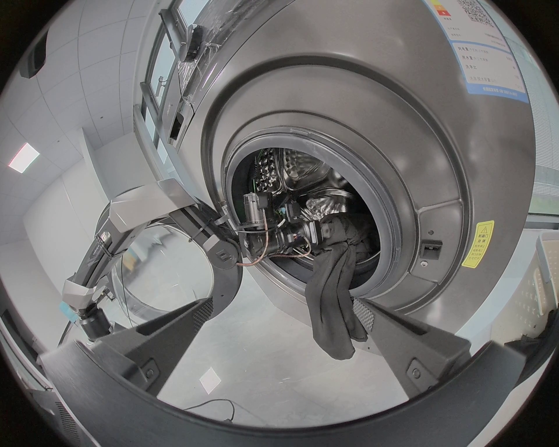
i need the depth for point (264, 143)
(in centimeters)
16.7
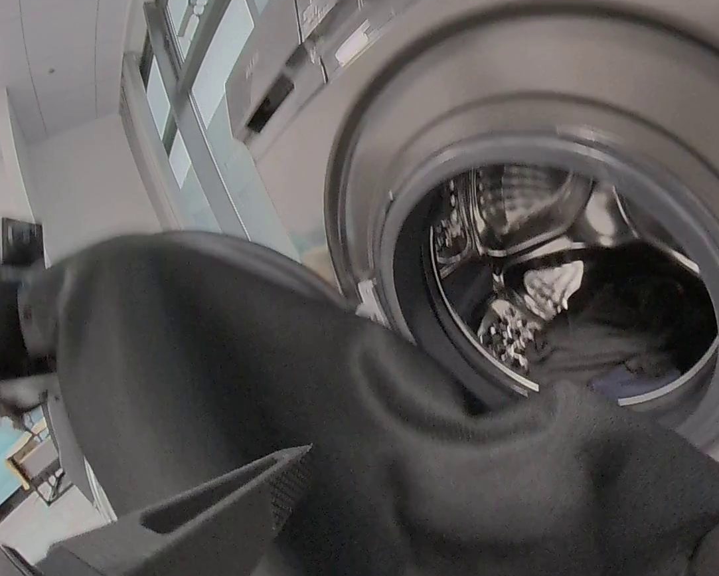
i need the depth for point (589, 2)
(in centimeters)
10.7
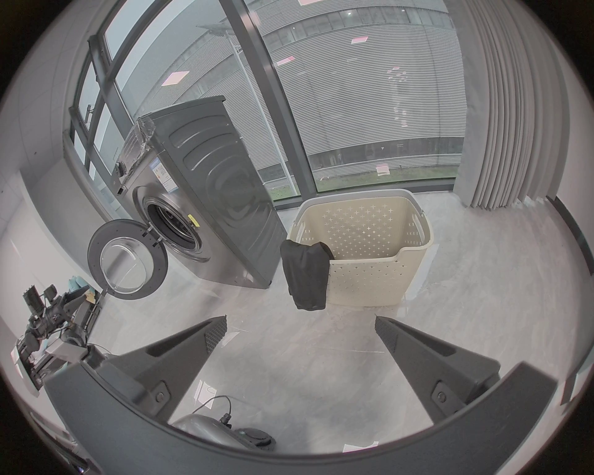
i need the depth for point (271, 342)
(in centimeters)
58.2
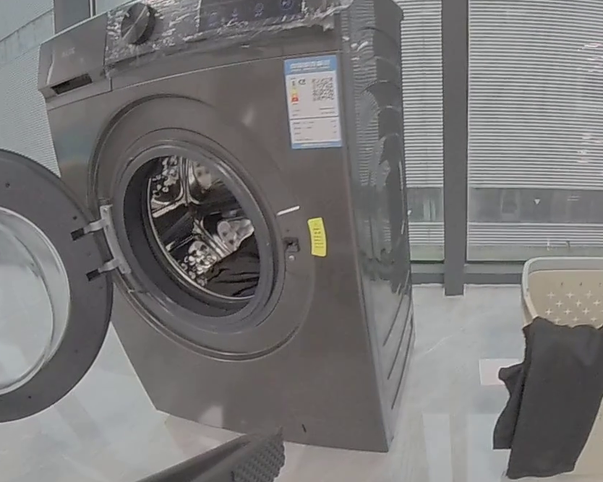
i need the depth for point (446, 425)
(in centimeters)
70.6
